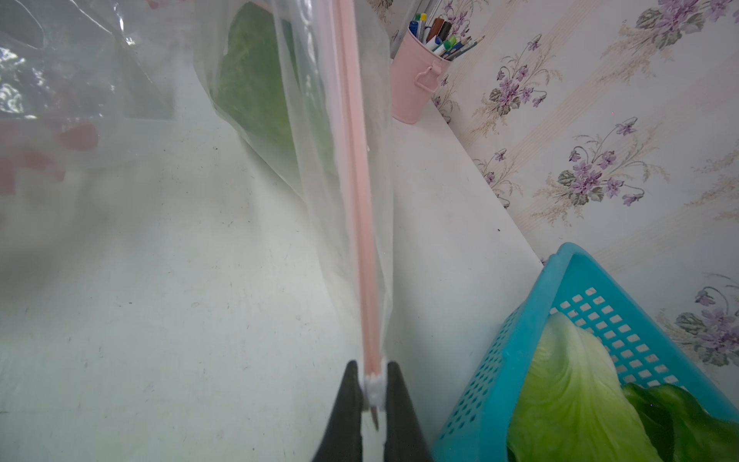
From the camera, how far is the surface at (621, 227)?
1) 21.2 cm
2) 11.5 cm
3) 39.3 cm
3
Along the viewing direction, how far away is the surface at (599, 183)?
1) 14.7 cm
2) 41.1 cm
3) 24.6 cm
2
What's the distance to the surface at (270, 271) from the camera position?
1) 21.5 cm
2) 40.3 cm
1
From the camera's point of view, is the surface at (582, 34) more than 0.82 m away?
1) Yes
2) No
2
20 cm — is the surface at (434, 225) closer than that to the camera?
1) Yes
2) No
2
